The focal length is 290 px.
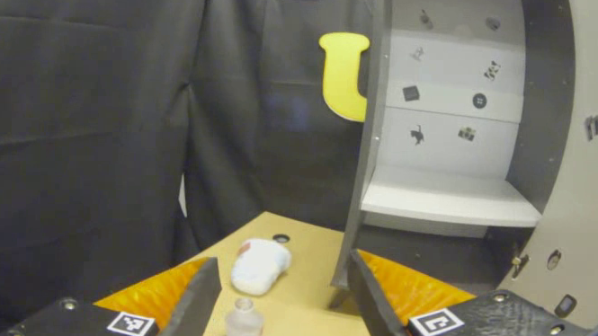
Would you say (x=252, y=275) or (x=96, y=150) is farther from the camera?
(x=96, y=150)

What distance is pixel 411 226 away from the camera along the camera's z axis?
90.9 centimetres

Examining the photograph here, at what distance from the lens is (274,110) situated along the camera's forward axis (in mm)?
1173

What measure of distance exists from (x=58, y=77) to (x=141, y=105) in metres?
0.396

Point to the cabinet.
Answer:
(380, 57)

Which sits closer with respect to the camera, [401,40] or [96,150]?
[401,40]

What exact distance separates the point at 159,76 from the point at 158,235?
87.7 cm

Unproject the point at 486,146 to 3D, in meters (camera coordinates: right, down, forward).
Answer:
(0.576, -0.044, 0.751)

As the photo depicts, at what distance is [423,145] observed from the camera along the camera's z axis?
83.0 cm

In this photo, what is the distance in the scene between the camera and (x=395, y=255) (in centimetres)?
78.7

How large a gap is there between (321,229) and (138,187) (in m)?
0.838

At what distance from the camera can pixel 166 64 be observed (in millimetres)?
1091

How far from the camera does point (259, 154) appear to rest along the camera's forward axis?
1.262 m

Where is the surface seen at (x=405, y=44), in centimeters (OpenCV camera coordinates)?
(33.0, -40.8, 74.8)

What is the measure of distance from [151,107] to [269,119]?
0.526 m

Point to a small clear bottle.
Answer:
(245,324)

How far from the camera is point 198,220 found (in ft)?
4.810

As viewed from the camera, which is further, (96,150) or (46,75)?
(96,150)

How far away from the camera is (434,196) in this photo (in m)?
0.644
